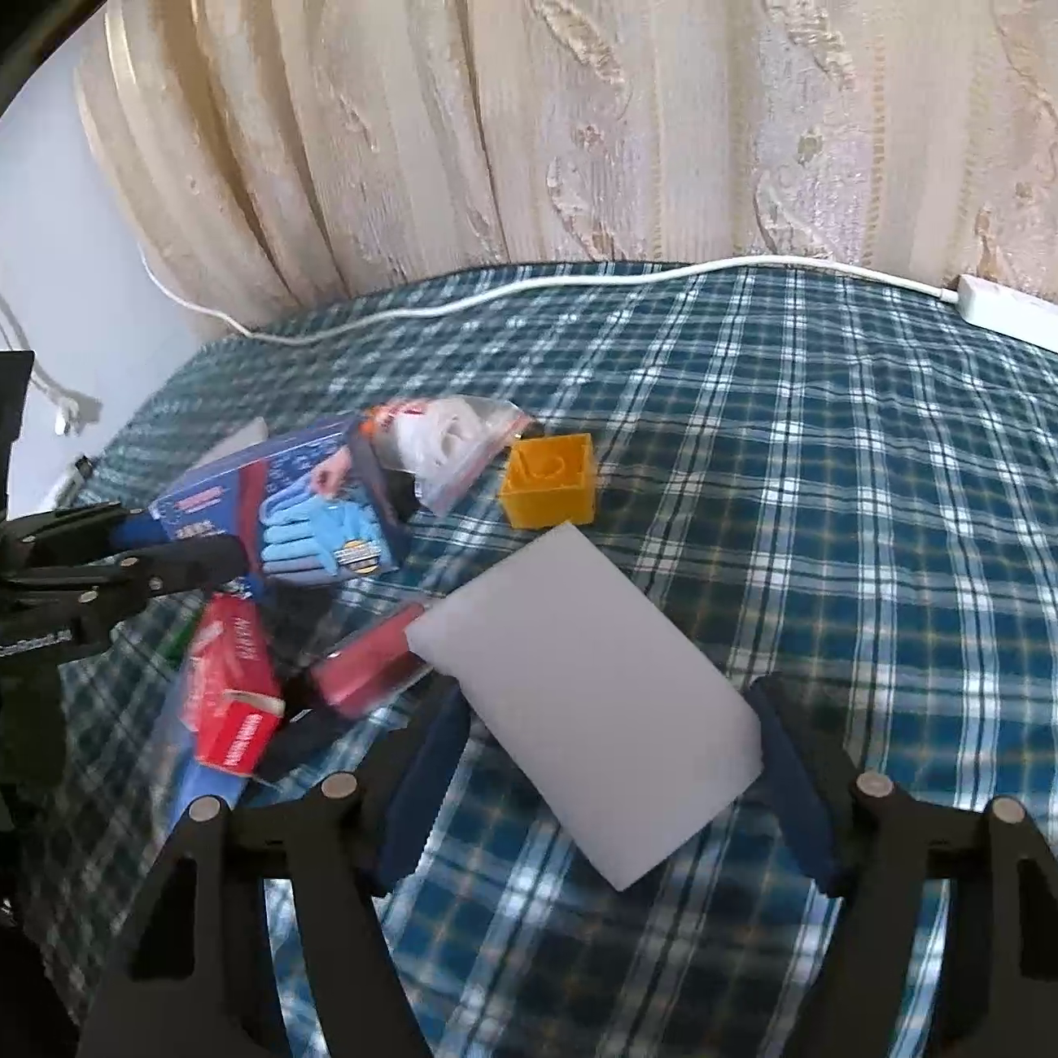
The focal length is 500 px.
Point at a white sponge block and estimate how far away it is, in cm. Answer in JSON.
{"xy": [617, 718], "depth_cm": 10.2}
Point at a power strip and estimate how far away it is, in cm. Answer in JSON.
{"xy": [1002, 310], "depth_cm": 24.4}
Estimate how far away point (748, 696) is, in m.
0.109
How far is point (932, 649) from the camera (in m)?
0.130
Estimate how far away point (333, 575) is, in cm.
17.3
